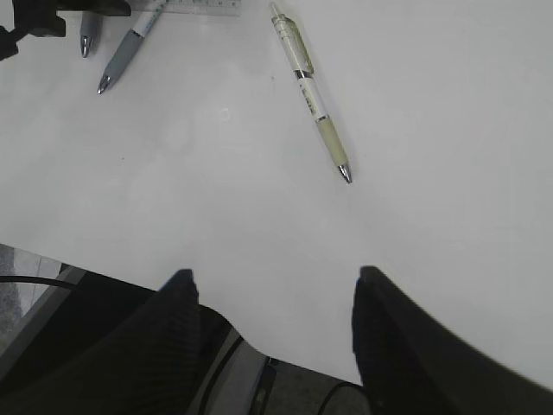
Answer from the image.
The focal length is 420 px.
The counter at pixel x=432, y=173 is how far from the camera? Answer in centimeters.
33.2 centimeters

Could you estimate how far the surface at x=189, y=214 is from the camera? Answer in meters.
0.348 meters

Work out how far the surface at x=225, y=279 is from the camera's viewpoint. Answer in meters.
0.350 meters

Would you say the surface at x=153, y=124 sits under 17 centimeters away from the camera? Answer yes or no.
no

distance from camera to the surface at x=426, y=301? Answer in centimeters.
33.9 centimeters

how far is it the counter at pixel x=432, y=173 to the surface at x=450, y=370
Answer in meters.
0.280 meters

